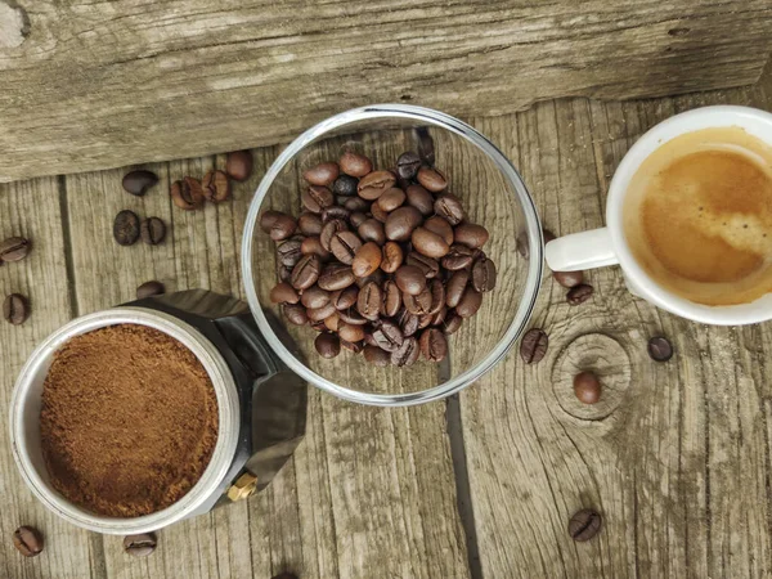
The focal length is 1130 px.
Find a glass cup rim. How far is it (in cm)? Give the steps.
Location: (529, 230)
Opposite edges: (387, 104), (411, 403)
Apparent span = √((411 - 387)² + (403 - 104)²) = 300 px
Actual span ≈ 8.9 cm
Depth = focal length · actual span / apparent span = 1130 · 8.9 / 300 = 33.5 cm
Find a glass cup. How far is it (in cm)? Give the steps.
Location: (481, 207)
Opposite edges: (404, 403), (407, 107)
Apparent span = √((407 - 404)² + (403 - 107)²) = 296 px
Actual span ≈ 9.1 cm
Depth = focal length · actual span / apparent span = 1130 · 9.1 / 296 = 34.7 cm
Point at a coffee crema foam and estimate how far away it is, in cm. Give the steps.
Location: (705, 216)
Opposite edges: (700, 130), (709, 304)
Apparent span = √((709 - 700)² + (304 - 130)²) = 174 px
Actual span ≈ 5.2 cm
Depth = focal length · actual span / apparent span = 1130 · 5.2 / 174 = 33.8 cm
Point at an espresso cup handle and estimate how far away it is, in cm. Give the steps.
Location: (580, 251)
Opposite edges: (546, 256), (611, 246)
Apparent span = √((611 - 546)² + (256 - 246)²) = 66 px
Actual span ≈ 1.9 cm
Depth = focal length · actual span / apparent span = 1130 · 1.9 / 66 = 32.5 cm
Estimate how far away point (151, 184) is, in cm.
38.1
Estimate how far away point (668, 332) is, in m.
0.378
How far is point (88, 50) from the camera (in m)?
0.324
